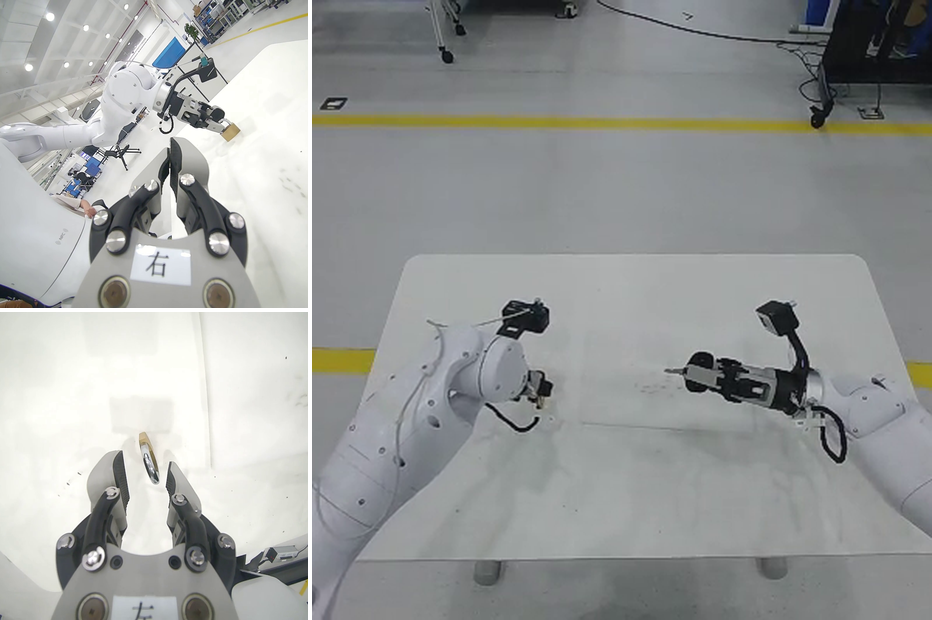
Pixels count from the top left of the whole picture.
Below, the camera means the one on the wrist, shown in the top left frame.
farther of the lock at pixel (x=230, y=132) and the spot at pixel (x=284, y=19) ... the spot at pixel (x=284, y=19)
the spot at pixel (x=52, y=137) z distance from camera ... 1.5 ft
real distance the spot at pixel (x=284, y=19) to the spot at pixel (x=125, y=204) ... 12.5 ft
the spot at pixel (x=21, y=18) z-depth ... 7.3 ft
